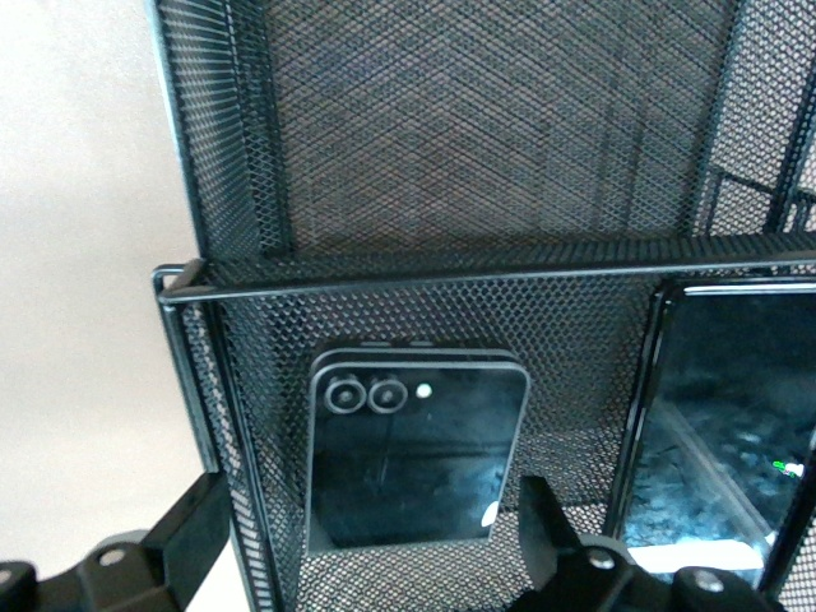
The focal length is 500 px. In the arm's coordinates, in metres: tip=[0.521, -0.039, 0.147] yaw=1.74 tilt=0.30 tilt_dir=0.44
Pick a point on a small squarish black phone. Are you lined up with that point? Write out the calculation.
Small squarish black phone: pixel (416, 448)
Spot straight below the gripper: (377, 466)
Gap right in the image ≈ 0.014 m
Gap up in the image ≈ 0.008 m
Image right, in the arm's axes = (cos(yaw), sin(yaw)) = (cos(1.74), sin(1.74)) = (-0.168, 0.986)
Image up, in the arm's axes = (-sin(yaw), cos(yaw)) = (-0.986, -0.168)
Move = gap right × image right + gap up × image up = 0.014 × (-0.168, 0.986) + 0.008 × (-0.986, -0.168) = (-0.010, 0.012) m
Goal = tip + move = (0.521, -0.039) + (-0.010, 0.012) = (0.511, -0.027) m
Distance to move = √((-0.010)² + 0.012²) = 0.016 m
Lined up (within 0.02 m)? 0.016 < 0.02, so yes
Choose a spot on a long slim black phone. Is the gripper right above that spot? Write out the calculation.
Long slim black phone: pixel (728, 421)
Spot straight below the gripper: (377, 466)
Gap right in the image ≈ 0.134 m
Gap up in the image ≈ 0.006 m
Image right, in the arm's axes = (cos(yaw), sin(yaw)) = (cos(1.74), sin(1.74)) = (-0.168, 0.986)
Image up, in the arm's axes = (-sin(yaw), cos(yaw)) = (-0.986, -0.168)
Move = gap right × image right + gap up × image up = 0.134 × (-0.168, 0.986) + 0.006 × (-0.986, -0.168) = (-0.028, 0.131) m
Goal = tip + move = (0.521, -0.039) + (-0.028, 0.131) = (0.493, 0.092) m
Distance to move = √((-0.028)² + 0.131²) = 0.134 m
Lined up (within 0.02 m)? 0.134 ≥ 0.02, so no
